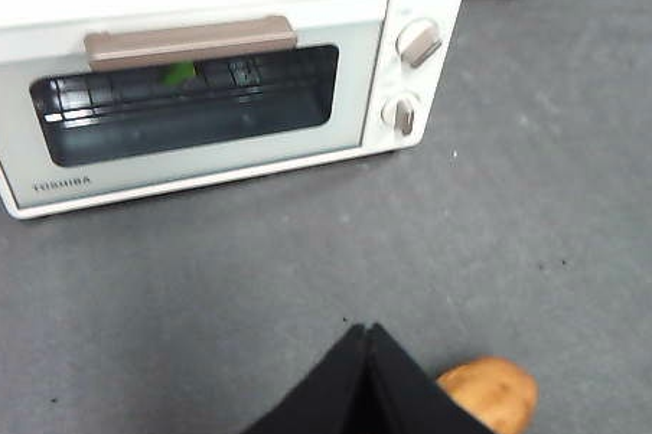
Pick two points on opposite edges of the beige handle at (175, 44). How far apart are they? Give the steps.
Physical span ≈ 13.2 cm
Edges: (87, 53), (295, 33)
Span in the image = sqrt((295 - 87)^2 + (53 - 33)^2) = 209 px
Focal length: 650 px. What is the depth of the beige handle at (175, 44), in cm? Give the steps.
Depth = focal length * physical span / span in the image = 650 * 13.2 / 209 = 41.1 cm
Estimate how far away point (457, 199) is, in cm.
63.7
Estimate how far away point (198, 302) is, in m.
0.528
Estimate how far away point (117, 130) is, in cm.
49.6
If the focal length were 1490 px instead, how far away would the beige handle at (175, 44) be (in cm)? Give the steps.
Depth = focal length * physical span / span in the image = 1490 * 13.2 / 209 = 94.1 cm
